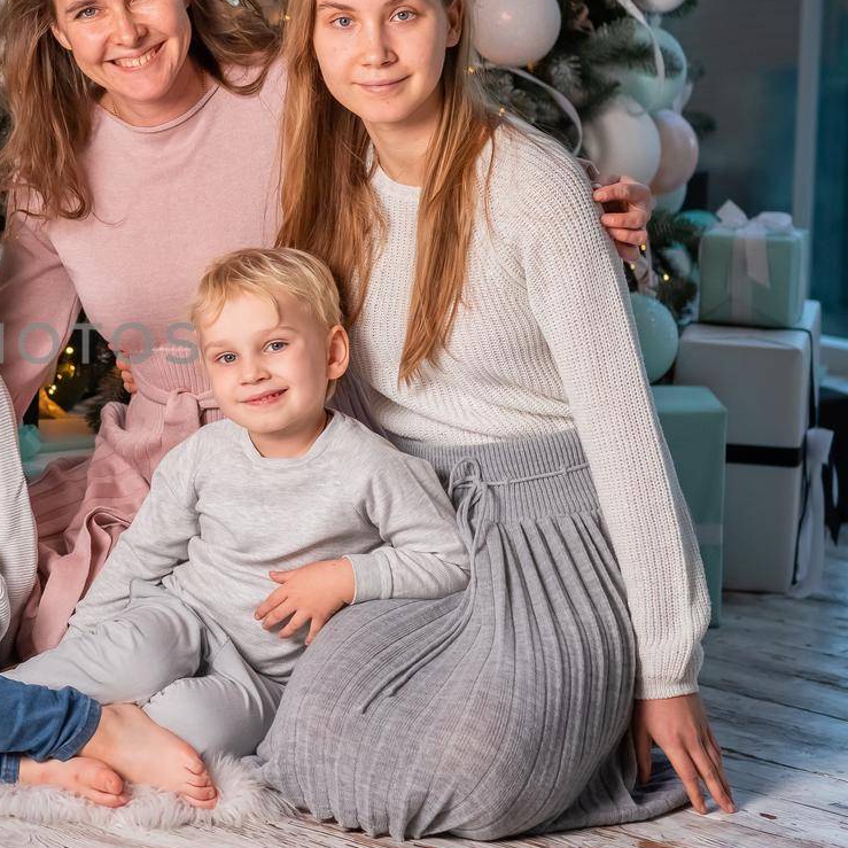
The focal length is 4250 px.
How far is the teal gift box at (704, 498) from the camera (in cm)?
445.9
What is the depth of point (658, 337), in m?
4.519
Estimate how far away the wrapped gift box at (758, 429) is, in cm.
464.8
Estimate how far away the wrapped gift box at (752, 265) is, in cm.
476.2
